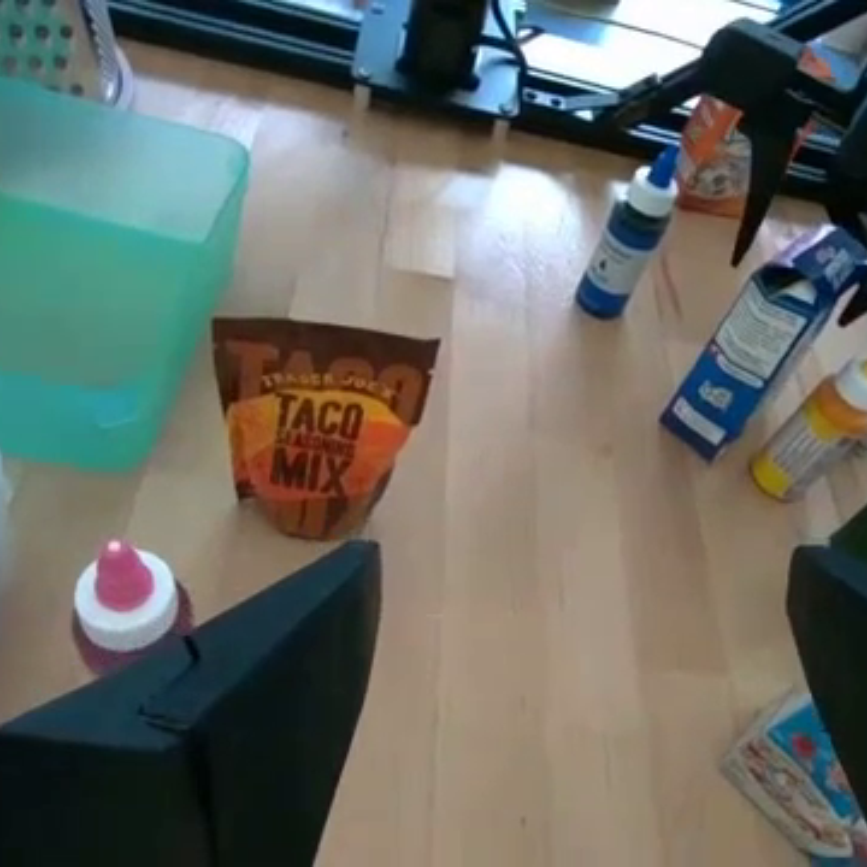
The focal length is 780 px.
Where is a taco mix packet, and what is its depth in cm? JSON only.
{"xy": [323, 434], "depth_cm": 31.2}
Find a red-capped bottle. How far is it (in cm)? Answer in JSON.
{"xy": [119, 600], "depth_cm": 22.2}
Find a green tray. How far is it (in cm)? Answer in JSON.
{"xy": [49, 266], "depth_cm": 41.3}
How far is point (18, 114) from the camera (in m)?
0.406
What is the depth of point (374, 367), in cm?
28.9
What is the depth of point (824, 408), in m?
0.404
